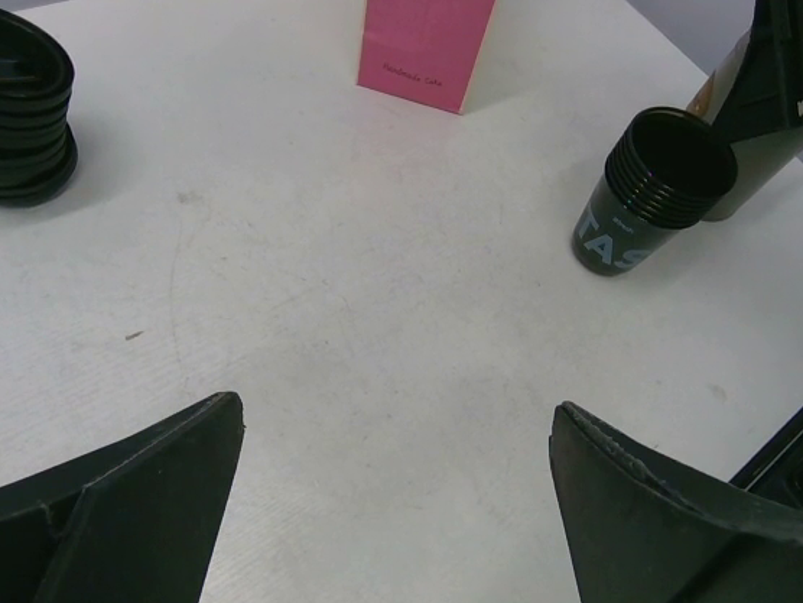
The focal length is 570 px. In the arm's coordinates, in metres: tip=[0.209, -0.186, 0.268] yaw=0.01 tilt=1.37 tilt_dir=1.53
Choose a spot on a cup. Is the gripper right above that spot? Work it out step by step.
Cup: pixel (626, 211)
Going straight down, the gripper lands at: (326, 546)
Gap right in the picture ≈ 0.202 m
Gap up in the picture ≈ 0.238 m
Picture right, in the arm's axes = (cos(yaw), sin(yaw)) = (cos(0.01), sin(0.01)) = (1.000, 0.010)
Picture up, in the arm's axes = (-sin(yaw), cos(yaw)) = (-0.010, 1.000)
Move = gap right × picture right + gap up × picture up = 0.202 × (1.000, 0.010) + 0.238 × (-0.010, 1.000) = (0.200, 0.240) m
Target = tip + move = (0.209, -0.186) + (0.200, 0.240) = (0.409, 0.054) m
Length of the move = √(0.200² + 0.240²) = 0.312 m
Lined up (within 0.02 m)? 0.312 ≥ 0.02, so no
